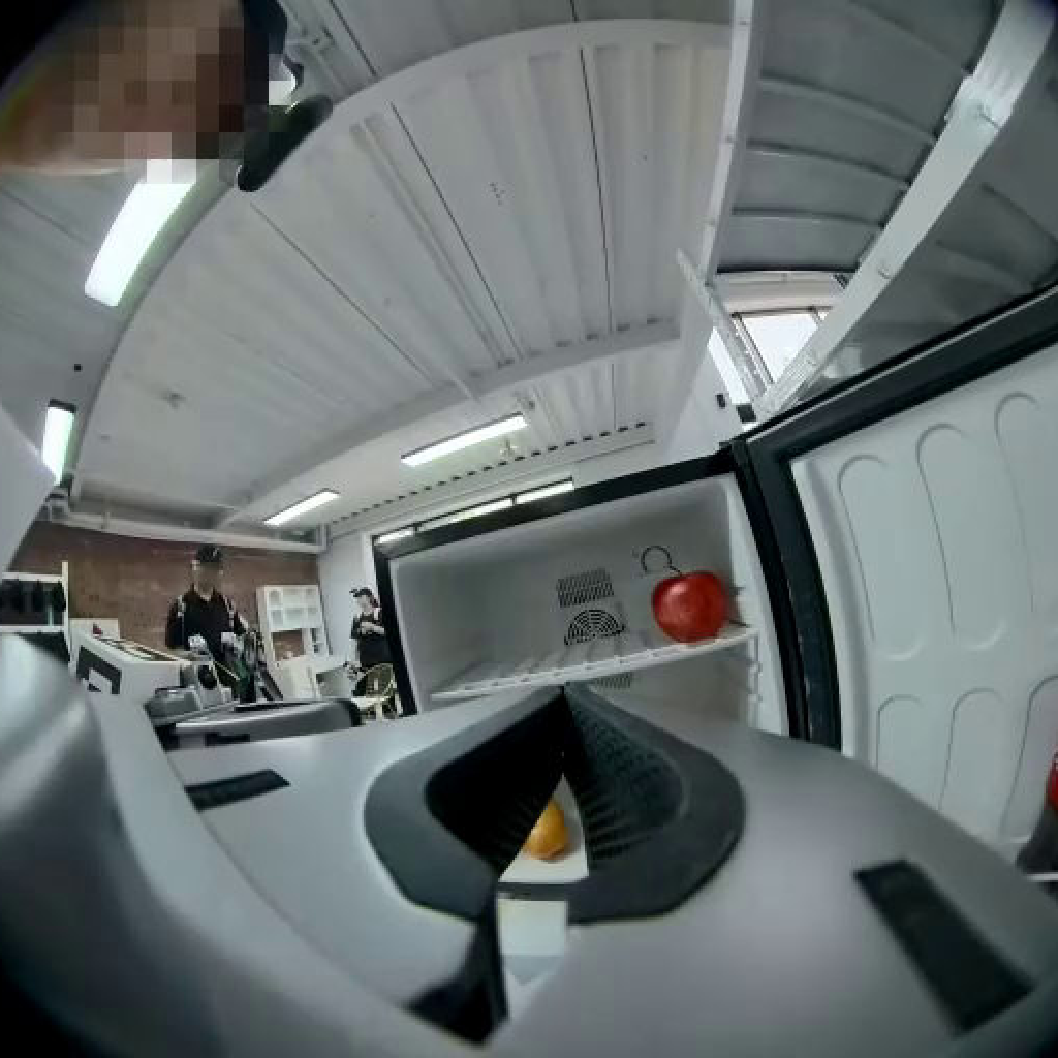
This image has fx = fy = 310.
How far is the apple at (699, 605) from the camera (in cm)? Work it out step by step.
Physical size ≈ 7.5 cm
Opposite edges: (654, 617), (726, 599)
Size in the image = sqrt((726 - 654)^2 + (617 - 599)^2) = 74 px
Depth = focal length * physical size / size in the image = 310 * 7.5 / 74 = 31.4 cm
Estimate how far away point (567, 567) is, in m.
0.494
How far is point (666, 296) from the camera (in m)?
1.839
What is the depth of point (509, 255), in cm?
135.3
